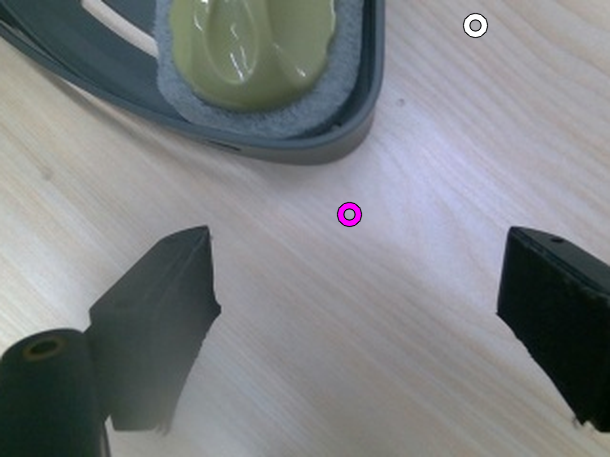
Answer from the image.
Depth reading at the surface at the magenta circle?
It's 18.0 centimetres away.

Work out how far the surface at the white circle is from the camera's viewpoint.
I'd estimate 17.4 centimetres.

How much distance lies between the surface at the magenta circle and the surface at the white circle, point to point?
Roughly 9.7 centimetres in a straight line.

